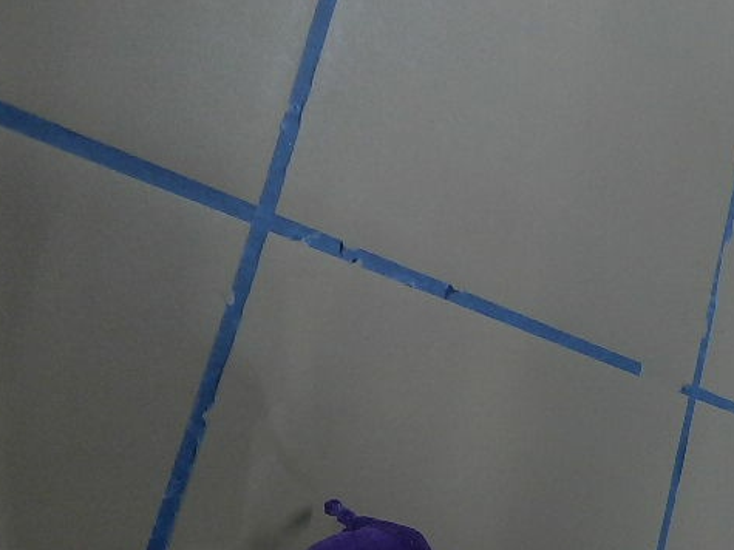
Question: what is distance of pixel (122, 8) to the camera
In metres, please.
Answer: around 0.337m

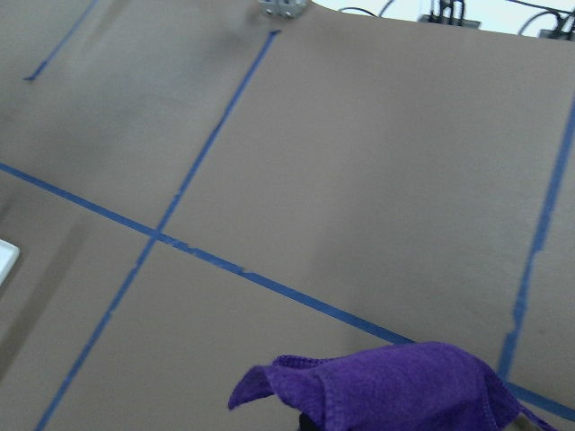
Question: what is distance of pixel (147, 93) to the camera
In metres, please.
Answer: around 0.631m

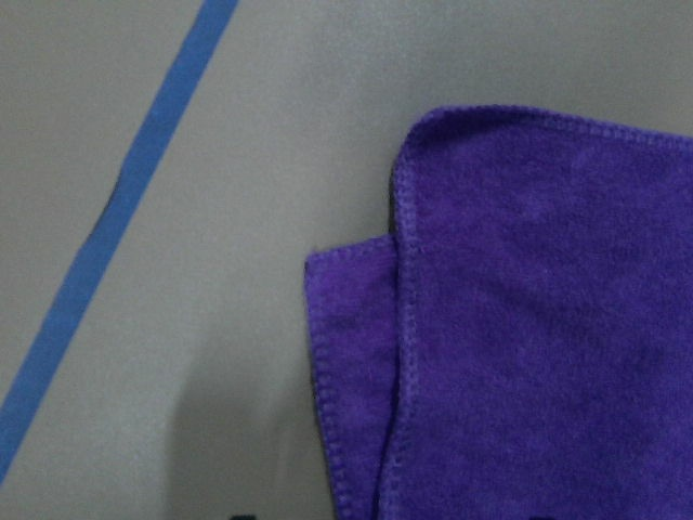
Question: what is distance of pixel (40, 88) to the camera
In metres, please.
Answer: around 0.154m

